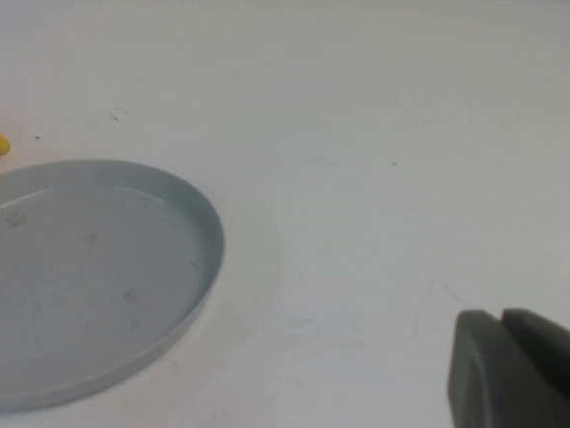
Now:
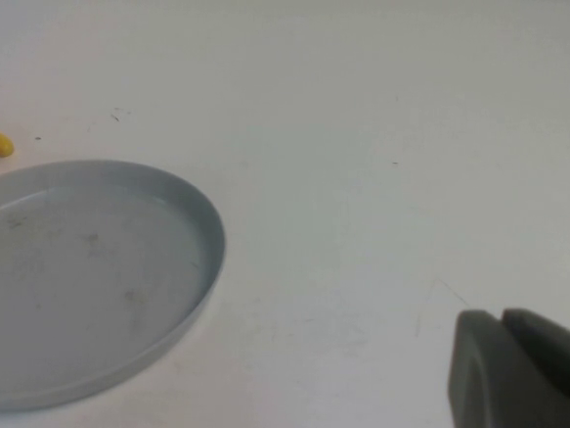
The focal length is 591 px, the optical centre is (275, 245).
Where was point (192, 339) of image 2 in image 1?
[190, 339]
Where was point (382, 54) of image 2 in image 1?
[380, 54]
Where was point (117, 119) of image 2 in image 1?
[115, 119]
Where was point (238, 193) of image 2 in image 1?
[236, 193]
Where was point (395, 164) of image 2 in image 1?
[393, 164]
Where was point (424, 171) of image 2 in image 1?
[422, 172]
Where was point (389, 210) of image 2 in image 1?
[387, 210]
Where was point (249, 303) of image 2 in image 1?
[248, 303]
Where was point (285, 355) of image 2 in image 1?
[284, 355]
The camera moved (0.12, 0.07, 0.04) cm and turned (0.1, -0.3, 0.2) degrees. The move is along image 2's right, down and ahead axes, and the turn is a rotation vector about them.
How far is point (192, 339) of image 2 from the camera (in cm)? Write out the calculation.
In image 1: (190, 339)
Lens distortion: small
With the camera's turn undone = (190, 339) rotated by (-0.1, 0.3, -0.2) degrees = (193, 340)
Parallax in x = 193 - 192 = 1 px, too small to triangulate
Depth by eye ≈ 30.6 cm
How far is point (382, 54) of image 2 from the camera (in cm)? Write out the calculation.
In image 1: (380, 54)
Lens distortion: small
With the camera's turn undone = (380, 54) rotated by (-0.1, 0.3, -0.2) degrees = (382, 55)
Parallax in y = 55 - 54 = 1 px, too small to triangulate
Depth by eye ≈ 58.8 cm
